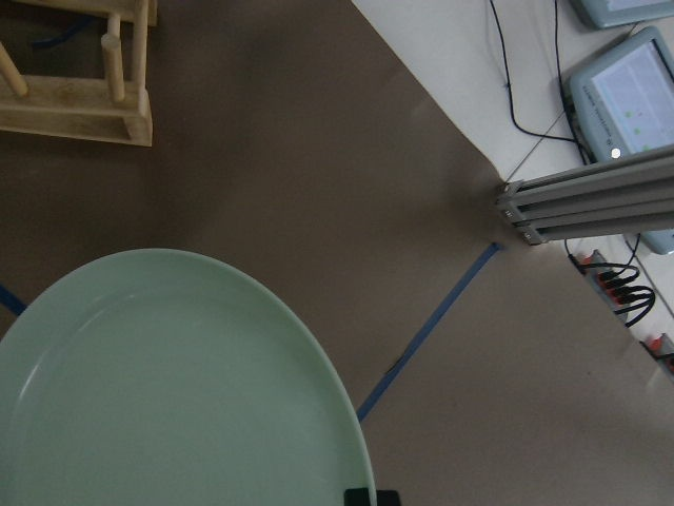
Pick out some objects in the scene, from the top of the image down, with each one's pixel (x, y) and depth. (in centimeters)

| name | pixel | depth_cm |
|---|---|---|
| blue tape strip | [83, 21] | 38.8 |
| gray tablet device | [622, 100] | 72.8 |
| wooden dish rack | [114, 109] | 35.4 |
| power strip | [592, 275] | 64.2 |
| blue tape strip | [7, 298] | 36.0 |

